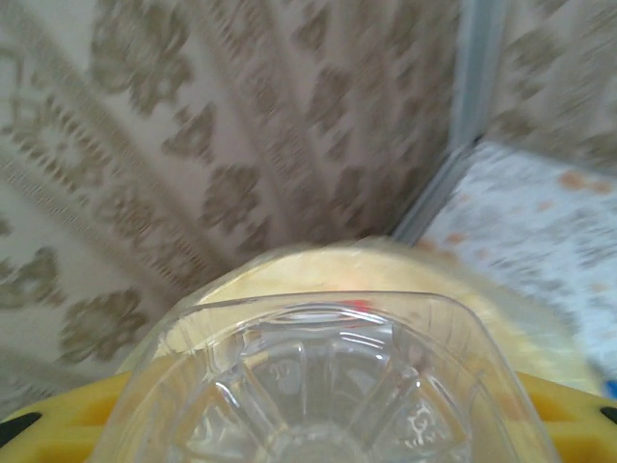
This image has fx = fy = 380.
The spot at pixel (x=365, y=194) sits 527 millimetres from the camera.
Of the spot at pixel (x=515, y=78) and the spot at pixel (x=78, y=381), the one nearer the lens is the spot at pixel (x=78, y=381).
From the lens, the spot at pixel (x=593, y=132) is about 579 millimetres away.
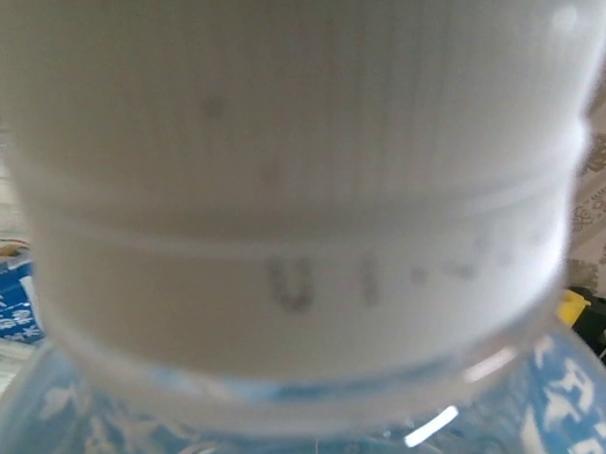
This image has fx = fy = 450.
The spot at pixel (x=5, y=209) sits 401 millimetres from the camera.
Of the spot at pixel (x=8, y=244) and the spot at pixel (x=590, y=218), the one nearer the lens is the spot at pixel (x=8, y=244).
From the lens, the spot at pixel (x=593, y=245) is about 678 millimetres away.
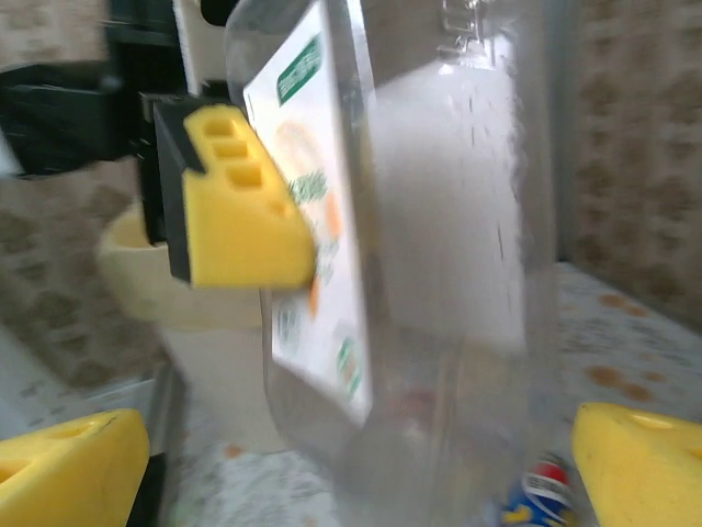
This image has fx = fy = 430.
The spot at pixel (x=48, y=507) sits 65 millimetres from the camera.
Of the spot at pixel (x=290, y=186) and the spot at pixel (x=592, y=183), the one nearer the lens is the spot at pixel (x=290, y=186).
From the lens, the spot at pixel (x=414, y=101) is about 68 millimetres away.
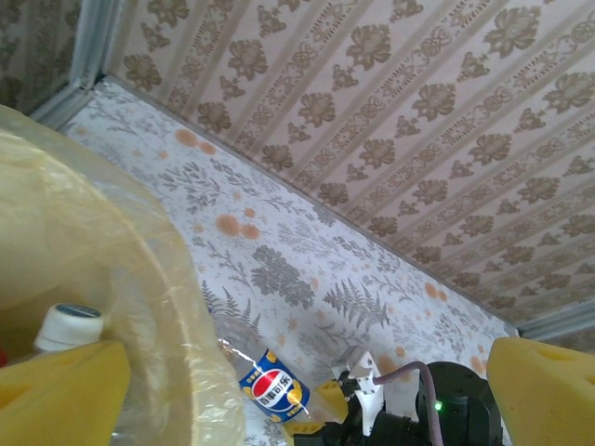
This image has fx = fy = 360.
The spot at pixel (x=296, y=351) sits 542 millimetres from the camera.
Of the spot at pixel (x=436, y=249) and the spot at pixel (x=27, y=221), the one nearer the lens is the spot at pixel (x=27, y=221).
From the lens, the spot at pixel (x=34, y=279) is about 208 millimetres away.
